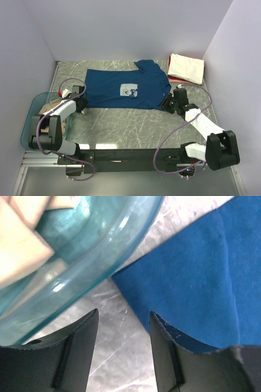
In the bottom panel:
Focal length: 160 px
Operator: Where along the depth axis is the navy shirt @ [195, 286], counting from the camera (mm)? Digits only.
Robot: 182
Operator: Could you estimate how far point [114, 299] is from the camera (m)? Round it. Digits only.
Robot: 0.17
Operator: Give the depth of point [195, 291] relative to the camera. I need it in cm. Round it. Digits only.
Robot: 18
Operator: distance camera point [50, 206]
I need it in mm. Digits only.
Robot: 118
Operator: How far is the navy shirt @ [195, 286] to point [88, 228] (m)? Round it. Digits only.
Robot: 0.13
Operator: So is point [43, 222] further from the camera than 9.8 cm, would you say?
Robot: Yes
